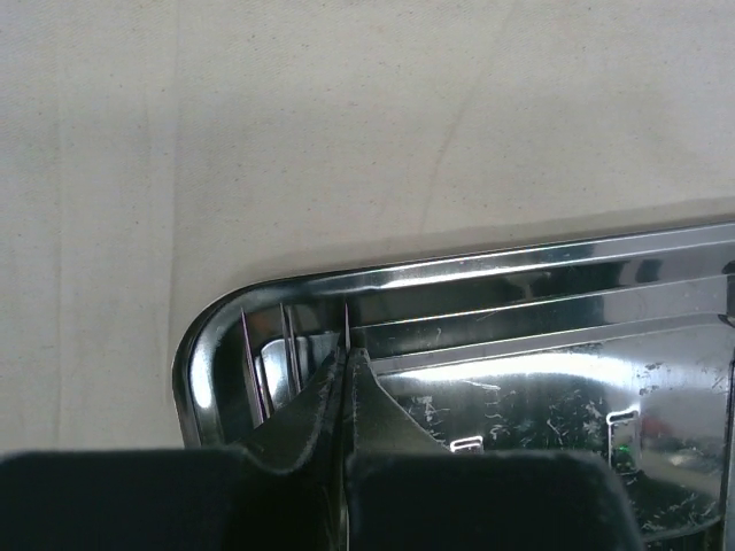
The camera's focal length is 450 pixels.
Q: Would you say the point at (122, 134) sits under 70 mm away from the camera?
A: No
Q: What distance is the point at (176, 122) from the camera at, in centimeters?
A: It's about 13.4 cm away.
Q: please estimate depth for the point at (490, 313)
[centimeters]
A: That's 15.2 cm.
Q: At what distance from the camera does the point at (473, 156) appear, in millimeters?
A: Estimated at 143 mm.
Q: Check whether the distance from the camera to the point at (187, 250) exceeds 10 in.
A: No
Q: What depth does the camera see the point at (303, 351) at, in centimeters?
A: 14.9 cm or so.
